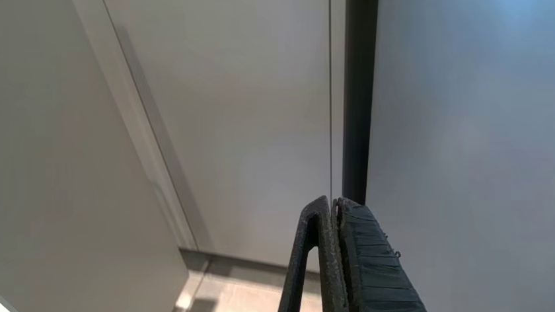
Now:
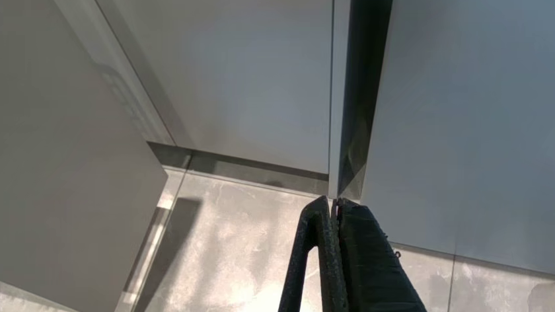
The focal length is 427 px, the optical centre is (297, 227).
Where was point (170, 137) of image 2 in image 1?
[194, 240]
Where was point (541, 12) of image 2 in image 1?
[477, 129]
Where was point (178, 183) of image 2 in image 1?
[196, 285]
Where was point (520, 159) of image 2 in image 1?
[488, 246]
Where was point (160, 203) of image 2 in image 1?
[179, 302]
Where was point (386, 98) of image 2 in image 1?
[374, 197]
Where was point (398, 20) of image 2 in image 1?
[377, 136]
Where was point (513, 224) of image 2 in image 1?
[496, 310]
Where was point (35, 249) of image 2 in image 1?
out of view
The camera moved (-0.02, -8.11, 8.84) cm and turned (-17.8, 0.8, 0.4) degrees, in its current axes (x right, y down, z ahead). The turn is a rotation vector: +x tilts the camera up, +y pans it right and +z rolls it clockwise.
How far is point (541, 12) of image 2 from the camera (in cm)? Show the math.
In image 1: (477, 129)
Lens distortion: too large to triangulate
Estimated depth ~ 33.1 cm
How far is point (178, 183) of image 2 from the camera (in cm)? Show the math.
In image 1: (196, 285)
Lens distortion: small
Corrected for the turn = (196, 285) rotated by (17.8, -0.8, -0.4) degrees = (189, 152)
Shift in y = 152 - 183 = -31 px
Pixels from centre = 152 - 227 = -75 px
Depth = (focal length * move down - pixels from centre * move ahead) / shift = (427 * (-8.11) - (-75) * 8.84) / (-31) = (-3462.97 - (-663)) / (-31) = -2799.97 / (-31) = 90.3 cm
